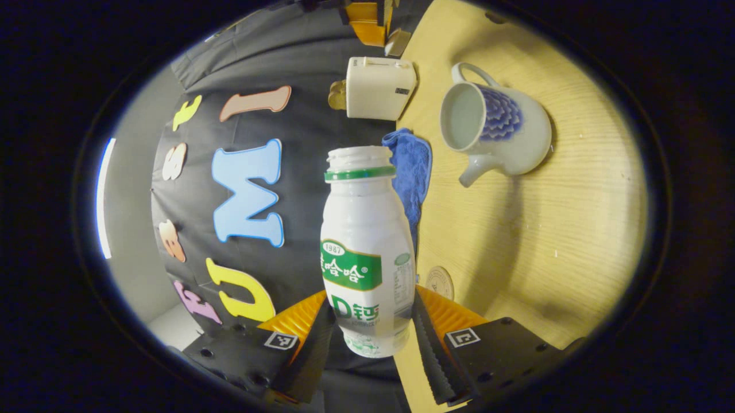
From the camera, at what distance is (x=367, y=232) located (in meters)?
0.089

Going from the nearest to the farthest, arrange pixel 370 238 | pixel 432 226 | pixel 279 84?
pixel 370 238
pixel 432 226
pixel 279 84

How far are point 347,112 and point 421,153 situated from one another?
292 mm

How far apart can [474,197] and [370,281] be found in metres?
0.239

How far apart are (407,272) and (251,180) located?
58.1 centimetres

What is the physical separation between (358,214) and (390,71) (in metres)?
0.425

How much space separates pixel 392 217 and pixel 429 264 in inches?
13.24

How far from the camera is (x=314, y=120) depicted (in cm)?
49.2

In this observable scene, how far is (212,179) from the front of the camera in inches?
18.91

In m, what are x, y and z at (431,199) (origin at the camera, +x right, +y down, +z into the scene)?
(0.136, -0.023, 0.375)

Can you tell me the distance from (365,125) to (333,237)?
1.704 feet

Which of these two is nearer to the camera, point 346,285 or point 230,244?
point 346,285

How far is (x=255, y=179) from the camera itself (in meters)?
0.499

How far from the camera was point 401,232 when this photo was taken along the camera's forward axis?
3.85 inches

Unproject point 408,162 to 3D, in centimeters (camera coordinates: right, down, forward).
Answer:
(10.3, -13.6, 44.3)

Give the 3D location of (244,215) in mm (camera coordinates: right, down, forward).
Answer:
(-406, 22, 507)

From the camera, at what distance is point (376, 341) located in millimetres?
102

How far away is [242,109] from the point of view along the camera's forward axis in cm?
45.9

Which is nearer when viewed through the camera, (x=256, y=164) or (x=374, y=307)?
(x=374, y=307)

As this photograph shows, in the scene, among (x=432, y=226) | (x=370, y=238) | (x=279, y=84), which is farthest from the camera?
(x=279, y=84)

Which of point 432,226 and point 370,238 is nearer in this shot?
point 370,238

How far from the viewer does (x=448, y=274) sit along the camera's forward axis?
304 millimetres

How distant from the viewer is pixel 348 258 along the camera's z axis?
0.088 m
